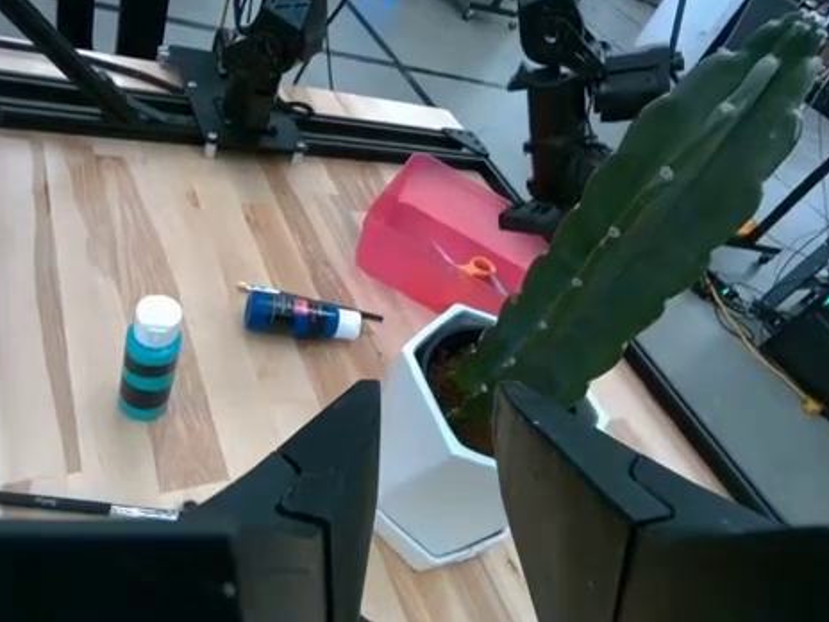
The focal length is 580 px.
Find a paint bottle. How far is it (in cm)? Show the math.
Location: (156, 329)
Opposite edges: (124, 354), (177, 360)
Size in pixels = √((177 − 124)² + (360 − 354)²) = 53 px
Physical size ≈ 3.3 cm
Depth = focal length × physical size / size in pixels = 580 × 3.3 / 53 = 36.1 cm
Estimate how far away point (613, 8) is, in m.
5.040
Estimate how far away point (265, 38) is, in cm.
59.4
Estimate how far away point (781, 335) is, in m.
2.722
